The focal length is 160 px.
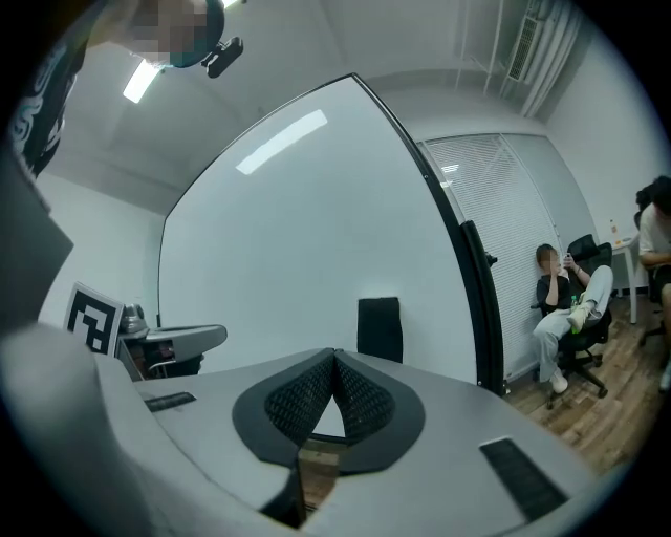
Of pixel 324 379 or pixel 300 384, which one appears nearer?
pixel 300 384

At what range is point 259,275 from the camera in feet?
0.971

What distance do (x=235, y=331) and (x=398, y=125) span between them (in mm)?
551

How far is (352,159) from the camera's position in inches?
10.16

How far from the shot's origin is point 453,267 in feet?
0.612

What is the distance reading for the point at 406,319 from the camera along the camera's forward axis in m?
0.201

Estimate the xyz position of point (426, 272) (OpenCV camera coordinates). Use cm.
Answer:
(12.2, 0.7, 19.9)

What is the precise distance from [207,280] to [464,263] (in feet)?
1.852

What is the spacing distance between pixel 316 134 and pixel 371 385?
17.11 inches

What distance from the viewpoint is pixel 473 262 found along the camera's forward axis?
0.560 ft

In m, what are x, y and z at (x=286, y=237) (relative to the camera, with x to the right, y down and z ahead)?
(-0.092, -0.055, 0.284)

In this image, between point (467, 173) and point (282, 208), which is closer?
point (282, 208)

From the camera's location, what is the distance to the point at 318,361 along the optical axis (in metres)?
0.088

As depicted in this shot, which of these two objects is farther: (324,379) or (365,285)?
(365,285)

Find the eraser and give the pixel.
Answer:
[377,327]

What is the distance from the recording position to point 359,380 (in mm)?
76

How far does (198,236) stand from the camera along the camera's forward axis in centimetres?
41.7

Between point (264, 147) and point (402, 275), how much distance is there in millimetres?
475
